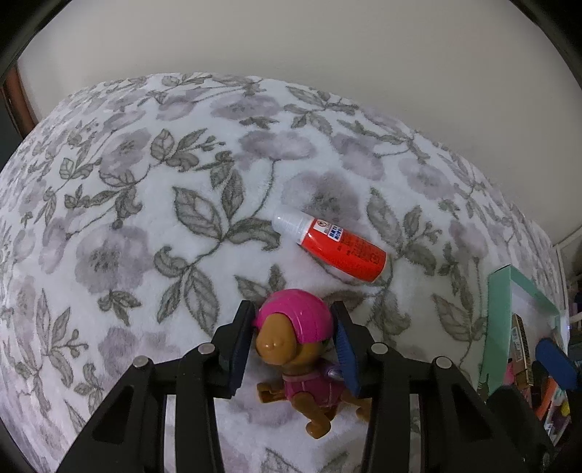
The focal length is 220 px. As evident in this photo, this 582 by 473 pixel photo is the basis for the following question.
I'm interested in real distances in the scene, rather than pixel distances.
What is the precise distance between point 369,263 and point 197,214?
0.117m

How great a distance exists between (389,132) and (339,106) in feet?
0.224

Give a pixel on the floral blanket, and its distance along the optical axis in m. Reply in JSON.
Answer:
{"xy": [127, 218], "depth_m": 0.136}

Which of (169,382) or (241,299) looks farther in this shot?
(241,299)

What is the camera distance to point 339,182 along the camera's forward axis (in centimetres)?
17.3

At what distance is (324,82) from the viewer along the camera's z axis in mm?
245

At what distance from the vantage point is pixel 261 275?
0.134 metres

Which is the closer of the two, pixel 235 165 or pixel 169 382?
pixel 169 382

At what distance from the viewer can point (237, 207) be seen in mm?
151

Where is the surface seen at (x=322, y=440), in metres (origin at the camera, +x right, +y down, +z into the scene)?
(0.019, 0.114, 0.096)

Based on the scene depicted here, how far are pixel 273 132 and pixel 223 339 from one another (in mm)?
180

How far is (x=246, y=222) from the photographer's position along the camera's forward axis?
148 mm

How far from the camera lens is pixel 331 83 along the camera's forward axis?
0.243 meters

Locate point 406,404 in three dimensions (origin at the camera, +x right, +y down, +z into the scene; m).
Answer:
(0.034, 0.046, 0.048)

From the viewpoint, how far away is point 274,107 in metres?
0.209

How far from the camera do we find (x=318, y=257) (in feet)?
0.472

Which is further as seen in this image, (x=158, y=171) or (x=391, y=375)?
(x=158, y=171)

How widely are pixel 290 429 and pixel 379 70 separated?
0.374 metres
